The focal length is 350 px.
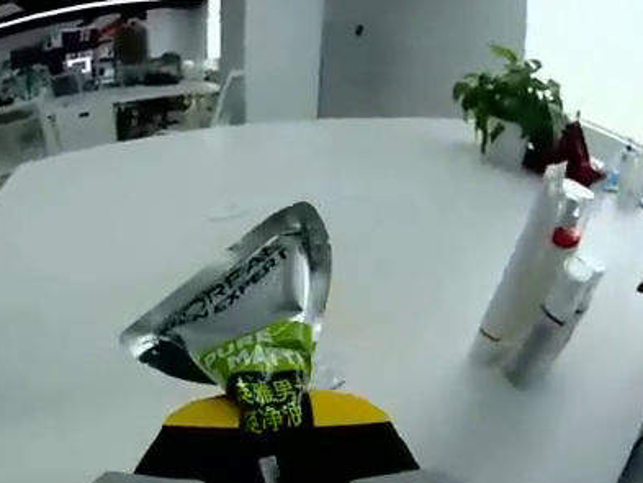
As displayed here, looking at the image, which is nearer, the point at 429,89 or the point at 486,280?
the point at 486,280

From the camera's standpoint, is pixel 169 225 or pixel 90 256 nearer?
pixel 90 256

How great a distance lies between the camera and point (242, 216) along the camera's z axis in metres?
0.51

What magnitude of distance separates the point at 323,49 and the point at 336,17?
1.424 feet

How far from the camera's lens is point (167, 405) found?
0.751ft

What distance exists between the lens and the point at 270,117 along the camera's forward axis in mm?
2869

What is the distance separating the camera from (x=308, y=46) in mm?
2720

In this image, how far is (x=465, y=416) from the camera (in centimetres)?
24.4

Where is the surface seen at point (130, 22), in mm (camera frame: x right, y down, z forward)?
(-2175, -2621, 3039)

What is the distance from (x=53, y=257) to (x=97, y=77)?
4.35 meters

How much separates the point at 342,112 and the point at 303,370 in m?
3.79

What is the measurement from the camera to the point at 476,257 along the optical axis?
460 millimetres

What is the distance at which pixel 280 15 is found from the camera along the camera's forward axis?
2.44m

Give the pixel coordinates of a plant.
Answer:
(512, 102)

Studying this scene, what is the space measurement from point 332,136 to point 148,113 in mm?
2631

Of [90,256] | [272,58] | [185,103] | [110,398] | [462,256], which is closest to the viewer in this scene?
[110,398]

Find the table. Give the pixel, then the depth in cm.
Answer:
[71,313], 29.0 cm

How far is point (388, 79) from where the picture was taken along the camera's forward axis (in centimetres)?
298.5

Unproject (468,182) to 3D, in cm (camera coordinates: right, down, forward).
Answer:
(34.4, -13.2, 74.5)
